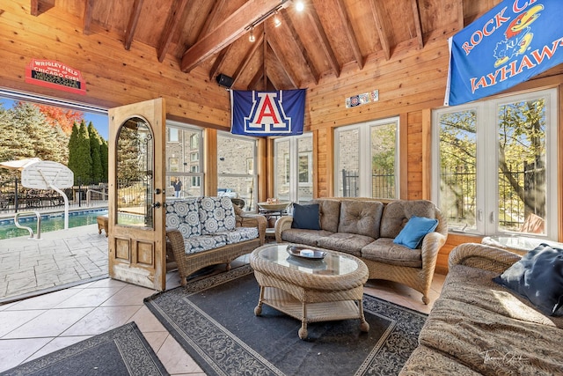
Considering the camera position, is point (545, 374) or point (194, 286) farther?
point (194, 286)

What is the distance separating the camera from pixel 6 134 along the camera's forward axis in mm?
9562

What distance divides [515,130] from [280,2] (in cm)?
313

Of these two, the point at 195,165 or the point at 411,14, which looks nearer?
the point at 411,14

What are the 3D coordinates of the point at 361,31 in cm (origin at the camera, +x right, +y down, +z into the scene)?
(124, -244, 389)

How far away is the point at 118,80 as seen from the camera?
3.41m

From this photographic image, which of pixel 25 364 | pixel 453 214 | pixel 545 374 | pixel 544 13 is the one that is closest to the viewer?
pixel 545 374

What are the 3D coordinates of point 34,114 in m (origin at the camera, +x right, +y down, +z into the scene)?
(-10.08, -3.02, 10.20)

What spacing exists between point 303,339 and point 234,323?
0.61m

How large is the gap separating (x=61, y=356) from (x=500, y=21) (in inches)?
189

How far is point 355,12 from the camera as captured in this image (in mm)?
3719

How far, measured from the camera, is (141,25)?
3504 mm

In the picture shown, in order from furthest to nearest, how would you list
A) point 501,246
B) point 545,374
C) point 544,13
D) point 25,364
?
point 501,246 > point 544,13 > point 25,364 > point 545,374

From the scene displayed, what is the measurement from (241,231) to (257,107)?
249 centimetres

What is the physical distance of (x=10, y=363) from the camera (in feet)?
5.54

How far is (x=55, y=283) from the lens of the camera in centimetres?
298

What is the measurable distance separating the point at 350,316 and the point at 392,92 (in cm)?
334

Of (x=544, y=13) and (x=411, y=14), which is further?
(x=411, y=14)

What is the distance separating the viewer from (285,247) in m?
2.78

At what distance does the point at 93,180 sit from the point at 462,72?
44.1 feet

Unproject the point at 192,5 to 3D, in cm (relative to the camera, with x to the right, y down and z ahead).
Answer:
(-130, -266, 364)

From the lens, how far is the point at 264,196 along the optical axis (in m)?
5.70

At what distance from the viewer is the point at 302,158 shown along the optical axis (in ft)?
17.2
